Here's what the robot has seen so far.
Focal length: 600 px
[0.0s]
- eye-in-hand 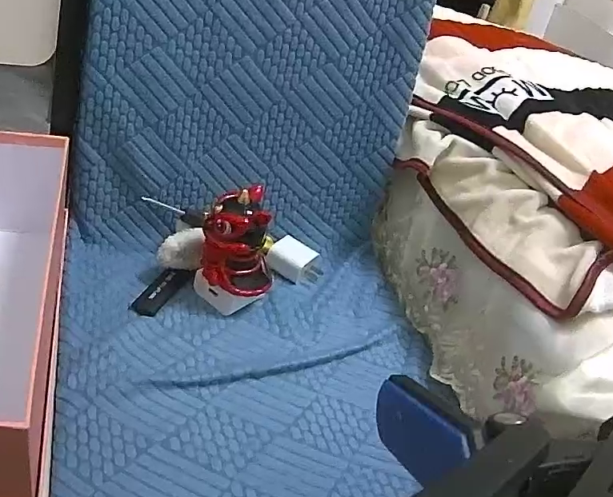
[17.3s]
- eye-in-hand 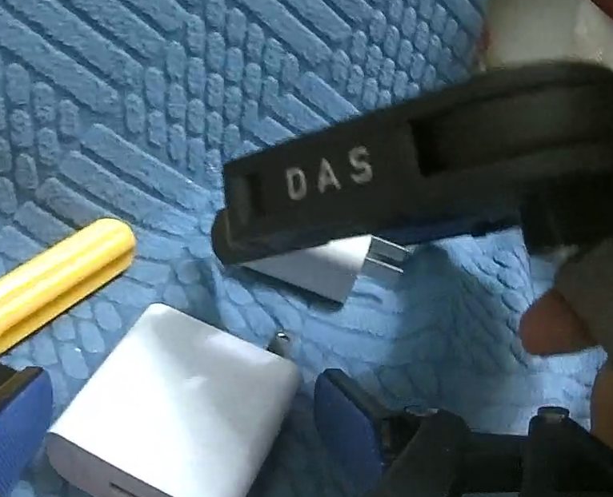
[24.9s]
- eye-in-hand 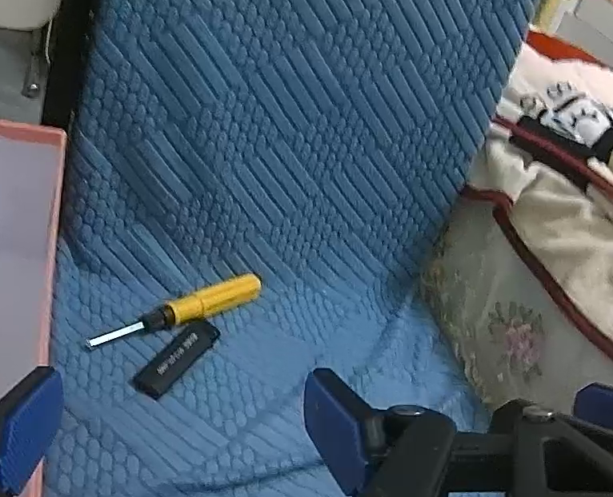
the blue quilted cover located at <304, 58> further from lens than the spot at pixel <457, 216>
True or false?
False.
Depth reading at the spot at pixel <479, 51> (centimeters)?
Approx. 51 cm.
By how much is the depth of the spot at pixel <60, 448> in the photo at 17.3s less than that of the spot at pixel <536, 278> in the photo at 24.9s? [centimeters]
38 cm.
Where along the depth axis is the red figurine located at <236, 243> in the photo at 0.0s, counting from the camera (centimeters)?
Approx. 57 cm.
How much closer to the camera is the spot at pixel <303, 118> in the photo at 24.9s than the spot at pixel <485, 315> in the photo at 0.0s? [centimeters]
9 cm.
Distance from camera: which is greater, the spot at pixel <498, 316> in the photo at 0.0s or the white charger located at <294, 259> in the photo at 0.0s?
The white charger located at <294, 259> in the photo at 0.0s.
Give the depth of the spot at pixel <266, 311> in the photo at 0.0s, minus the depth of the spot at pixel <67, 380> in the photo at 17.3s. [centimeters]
45 cm.
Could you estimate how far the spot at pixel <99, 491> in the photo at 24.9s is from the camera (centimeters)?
Approx. 33 cm.
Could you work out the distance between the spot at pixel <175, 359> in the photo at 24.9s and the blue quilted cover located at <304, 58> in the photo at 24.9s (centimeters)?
Approx. 25 cm.
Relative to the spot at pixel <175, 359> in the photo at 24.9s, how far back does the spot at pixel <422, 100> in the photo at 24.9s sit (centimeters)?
Approx. 9 cm.
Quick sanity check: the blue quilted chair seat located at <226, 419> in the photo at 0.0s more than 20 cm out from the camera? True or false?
True.
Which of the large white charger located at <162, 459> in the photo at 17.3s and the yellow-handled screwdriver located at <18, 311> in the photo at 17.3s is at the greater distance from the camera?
The yellow-handled screwdriver.
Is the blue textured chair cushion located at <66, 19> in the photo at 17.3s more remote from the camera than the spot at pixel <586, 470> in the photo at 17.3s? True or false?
True.
